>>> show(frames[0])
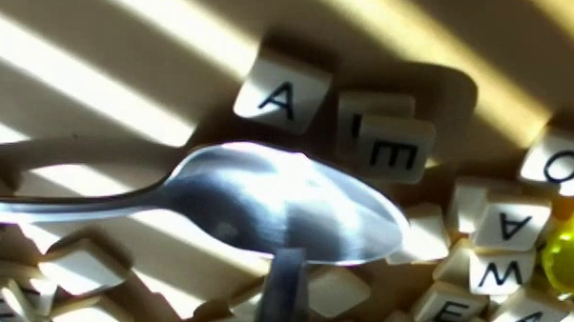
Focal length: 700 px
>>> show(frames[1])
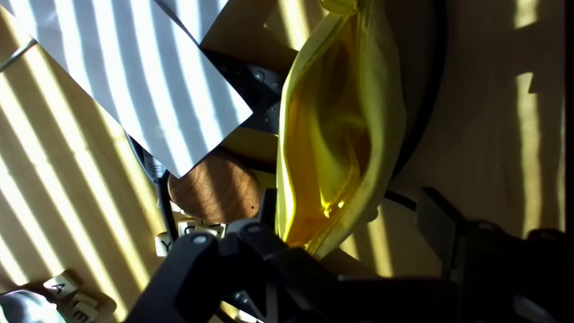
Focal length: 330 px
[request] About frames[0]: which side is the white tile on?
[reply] left
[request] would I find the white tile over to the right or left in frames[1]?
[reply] left
